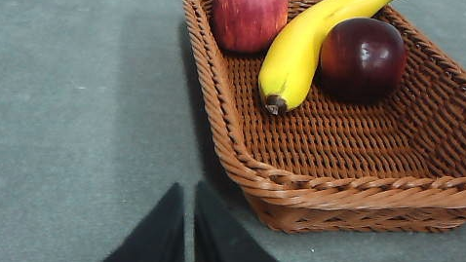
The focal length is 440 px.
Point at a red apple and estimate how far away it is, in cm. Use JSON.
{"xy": [250, 12], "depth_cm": 37.6}
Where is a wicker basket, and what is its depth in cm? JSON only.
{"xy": [338, 167], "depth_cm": 30.1}
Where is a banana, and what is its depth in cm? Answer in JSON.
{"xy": [314, 41], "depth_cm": 36.4}
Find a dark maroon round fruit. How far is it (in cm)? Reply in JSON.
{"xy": [363, 56], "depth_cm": 33.2}
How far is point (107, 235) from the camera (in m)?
0.246
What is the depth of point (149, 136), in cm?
31.9
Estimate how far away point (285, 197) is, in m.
0.206
